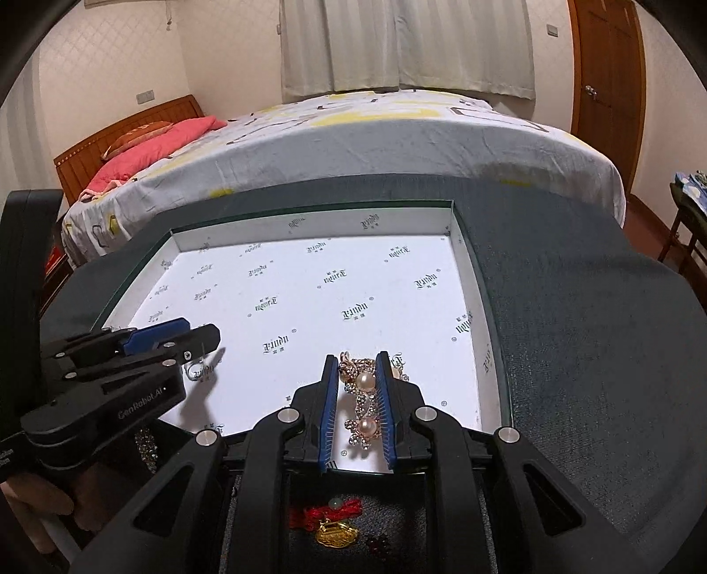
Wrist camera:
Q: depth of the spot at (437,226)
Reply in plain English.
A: The camera is 235 millimeters from the spot at (437,226).
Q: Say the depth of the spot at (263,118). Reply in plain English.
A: Approximately 984 millimeters.
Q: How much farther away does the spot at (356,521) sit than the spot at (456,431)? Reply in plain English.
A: The spot at (356,521) is farther by 27 millimeters.
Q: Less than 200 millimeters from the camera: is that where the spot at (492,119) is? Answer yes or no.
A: no
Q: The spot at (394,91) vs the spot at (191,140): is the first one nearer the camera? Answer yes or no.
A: no
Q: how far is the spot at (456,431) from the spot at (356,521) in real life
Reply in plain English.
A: Best guess: 78 millimeters.
